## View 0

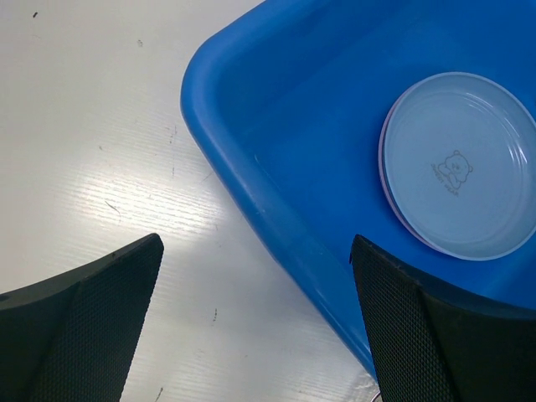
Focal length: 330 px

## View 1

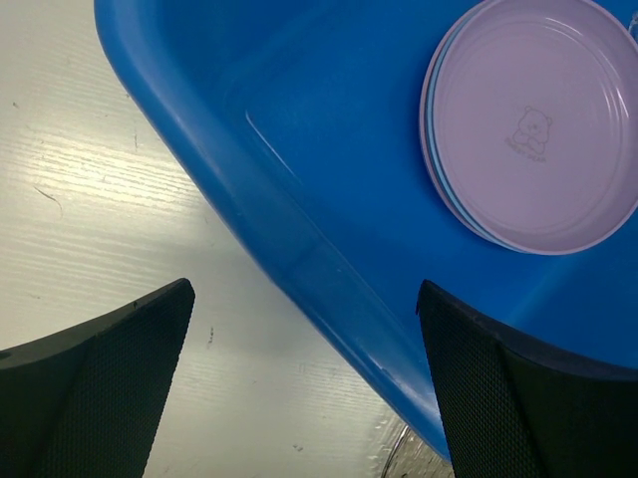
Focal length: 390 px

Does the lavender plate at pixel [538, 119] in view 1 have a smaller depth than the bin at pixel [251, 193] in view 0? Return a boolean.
false
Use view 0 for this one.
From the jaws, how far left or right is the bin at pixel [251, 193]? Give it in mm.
4 mm to the left
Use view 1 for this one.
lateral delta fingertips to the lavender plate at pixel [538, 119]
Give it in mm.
183 mm to the right
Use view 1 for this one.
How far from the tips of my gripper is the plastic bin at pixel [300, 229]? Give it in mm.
approximately 22 mm
